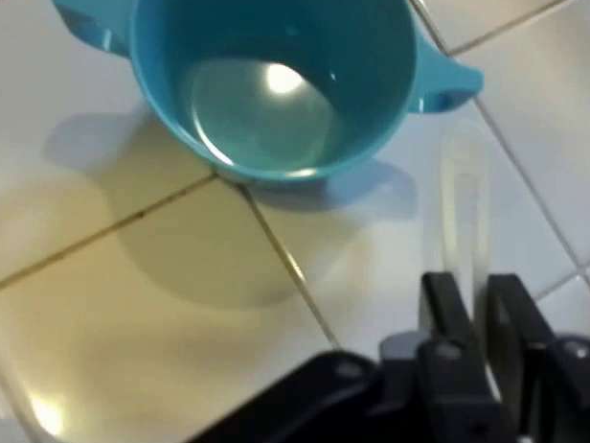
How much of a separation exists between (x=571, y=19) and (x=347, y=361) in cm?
27.4

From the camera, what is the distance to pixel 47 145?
0.283 meters

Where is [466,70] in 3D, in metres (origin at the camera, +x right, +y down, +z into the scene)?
(0.062, -0.054, 0.248)

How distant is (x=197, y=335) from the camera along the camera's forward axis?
274mm

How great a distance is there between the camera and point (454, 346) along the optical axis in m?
0.126

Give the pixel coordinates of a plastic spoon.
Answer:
(466, 205)

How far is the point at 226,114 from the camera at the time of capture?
0.959 ft

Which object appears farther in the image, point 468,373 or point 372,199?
point 372,199

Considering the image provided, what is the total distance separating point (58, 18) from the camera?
294 mm

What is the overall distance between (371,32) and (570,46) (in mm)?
120

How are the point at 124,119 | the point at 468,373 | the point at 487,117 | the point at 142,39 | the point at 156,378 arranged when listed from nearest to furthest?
the point at 468,373, the point at 142,39, the point at 156,378, the point at 124,119, the point at 487,117

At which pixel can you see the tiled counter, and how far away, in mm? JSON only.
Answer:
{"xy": [136, 328], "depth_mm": 272}

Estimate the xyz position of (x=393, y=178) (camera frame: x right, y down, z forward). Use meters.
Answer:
(0.043, -0.018, 0.301)

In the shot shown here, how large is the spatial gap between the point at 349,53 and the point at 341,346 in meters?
0.118

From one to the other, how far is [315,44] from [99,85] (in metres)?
0.089

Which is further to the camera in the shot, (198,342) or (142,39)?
(198,342)

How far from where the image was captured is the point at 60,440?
259 millimetres

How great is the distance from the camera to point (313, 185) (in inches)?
11.60

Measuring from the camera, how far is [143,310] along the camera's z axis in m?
0.273
